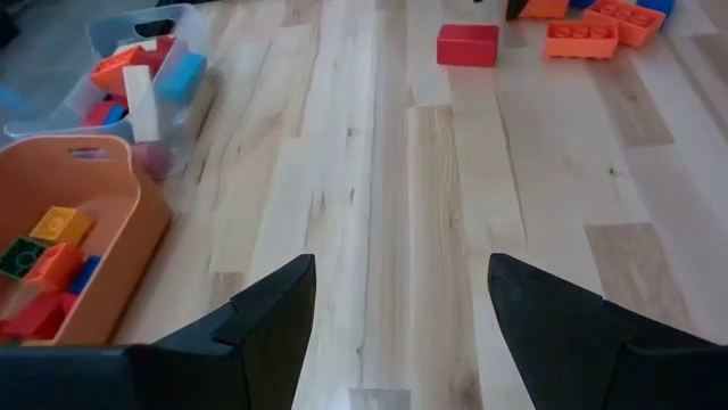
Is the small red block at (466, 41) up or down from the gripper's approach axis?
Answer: up
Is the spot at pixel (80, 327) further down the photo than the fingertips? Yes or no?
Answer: yes
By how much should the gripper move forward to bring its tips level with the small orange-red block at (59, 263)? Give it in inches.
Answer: 6.1 in
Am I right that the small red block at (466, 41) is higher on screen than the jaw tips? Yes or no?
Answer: yes
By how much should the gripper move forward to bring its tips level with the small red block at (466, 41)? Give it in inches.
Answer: 12.6 in
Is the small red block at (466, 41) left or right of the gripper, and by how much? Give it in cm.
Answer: 9.2 cm to the right
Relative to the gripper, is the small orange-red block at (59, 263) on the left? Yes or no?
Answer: yes
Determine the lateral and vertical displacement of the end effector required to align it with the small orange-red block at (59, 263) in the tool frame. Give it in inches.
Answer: 9.9 in to the left and 3.2 in down
